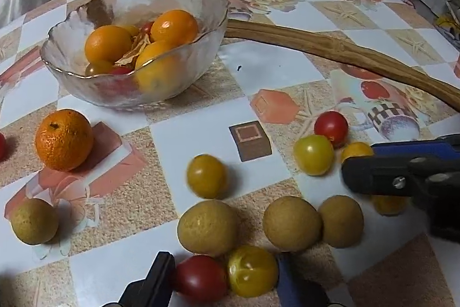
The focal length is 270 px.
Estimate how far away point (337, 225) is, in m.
0.114
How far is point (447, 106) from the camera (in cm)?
17.8
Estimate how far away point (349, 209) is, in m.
0.115
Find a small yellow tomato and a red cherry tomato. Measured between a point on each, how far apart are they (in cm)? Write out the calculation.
Small yellow tomato: at (252, 266), depth ~ 10.7 cm
Red cherry tomato: at (198, 278), depth ~ 10.6 cm
Offset across the image ~ 2.2 cm
Depth offset = 10.7 - 10.6 = 0.1 cm
Distance = sqrt(offset across the image**2 + depth offset**2) = sqrt(2.2**2 + 0.1**2) = 2.2 cm
